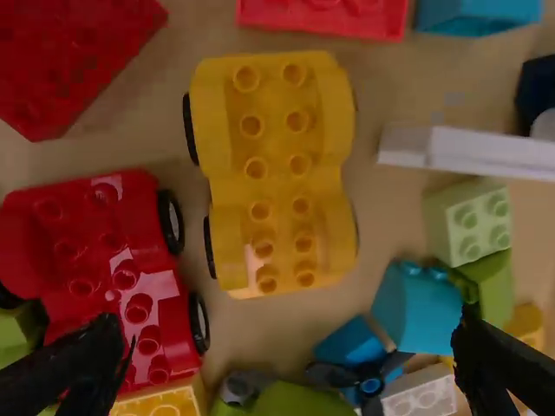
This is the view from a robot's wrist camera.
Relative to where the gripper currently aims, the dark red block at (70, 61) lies 2.8 in to the left and 2.7 in up.
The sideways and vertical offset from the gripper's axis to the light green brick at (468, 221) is 3.3 in to the right and 0.0 in up.
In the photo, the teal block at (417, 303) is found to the right of the gripper.
